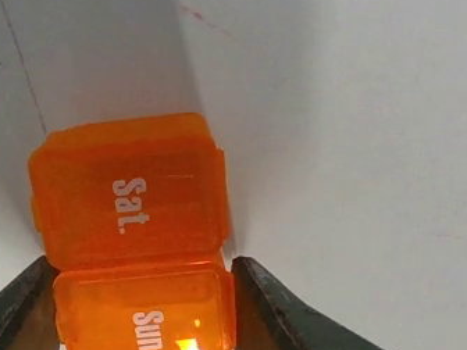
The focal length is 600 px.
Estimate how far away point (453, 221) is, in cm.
15.1
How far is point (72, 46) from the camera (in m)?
0.14
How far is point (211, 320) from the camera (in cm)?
13.2
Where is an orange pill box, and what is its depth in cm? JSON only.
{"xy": [127, 174], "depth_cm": 12.4}
